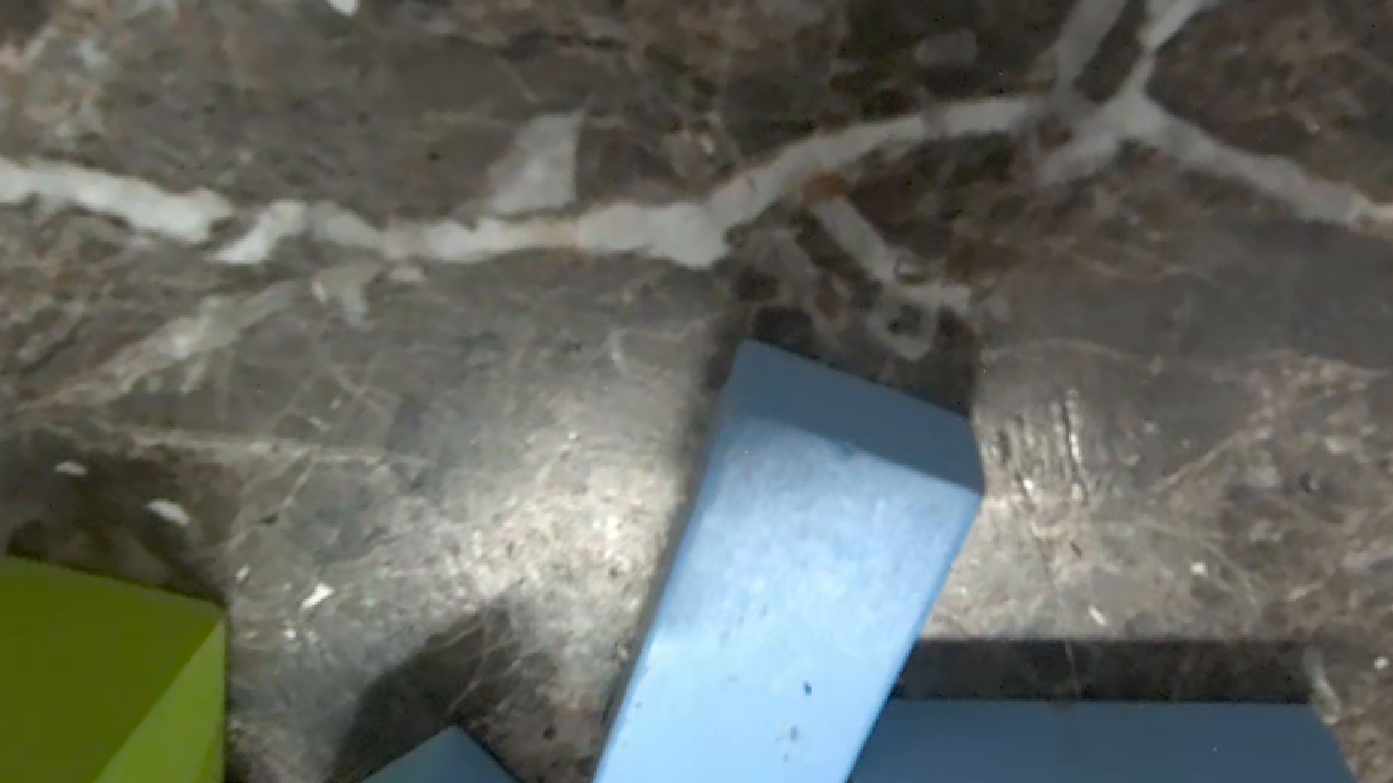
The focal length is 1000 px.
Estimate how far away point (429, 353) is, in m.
0.116
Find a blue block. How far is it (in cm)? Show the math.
Pixel: (836, 505)
Opposite edges: (665, 586), (901, 666)
Apparent size = sqrt((901 - 665)^2 + (666 - 586)^2) = 249 px
Real size: about 2.8 cm
Depth = focal length * real size / apparent size = 1000 * 2.8 / 249 = 11.2 cm
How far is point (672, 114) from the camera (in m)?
0.105
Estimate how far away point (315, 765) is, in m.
0.141
